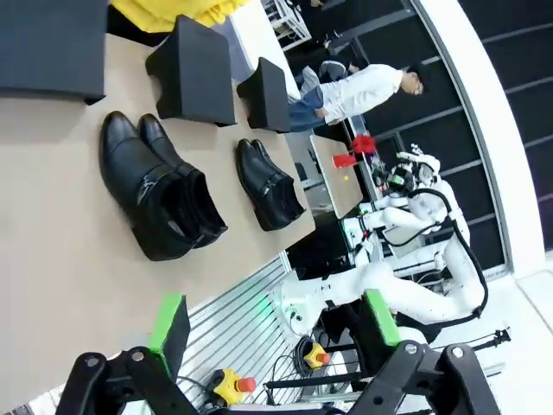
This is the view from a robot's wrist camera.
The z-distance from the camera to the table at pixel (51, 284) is 32.3 centimetres.
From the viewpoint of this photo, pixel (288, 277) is 116.8 centimetres away.
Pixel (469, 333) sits 278.3 centimetres from the camera.
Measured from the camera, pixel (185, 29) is 58.6 centimetres away.
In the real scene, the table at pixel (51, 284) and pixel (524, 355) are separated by 326.8 centimetres, point to point.
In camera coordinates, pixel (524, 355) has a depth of 197.1 centimetres.
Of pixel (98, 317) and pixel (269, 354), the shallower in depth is pixel (98, 317).
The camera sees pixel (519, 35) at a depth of 267.1 centimetres.
